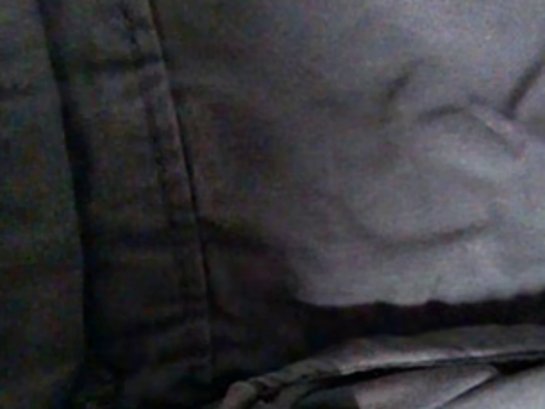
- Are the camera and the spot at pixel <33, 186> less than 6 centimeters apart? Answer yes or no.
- No.
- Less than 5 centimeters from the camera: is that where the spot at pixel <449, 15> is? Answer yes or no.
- No.
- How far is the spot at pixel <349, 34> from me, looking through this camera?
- Approximately 9.8 centimeters.
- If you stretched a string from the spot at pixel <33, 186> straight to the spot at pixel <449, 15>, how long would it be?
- It's about 7.6 centimeters.
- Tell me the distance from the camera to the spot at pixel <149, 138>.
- Somewhere near 8.8 centimeters.
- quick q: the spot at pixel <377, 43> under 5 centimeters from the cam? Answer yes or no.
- No.
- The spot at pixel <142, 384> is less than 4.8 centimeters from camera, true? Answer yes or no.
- No.
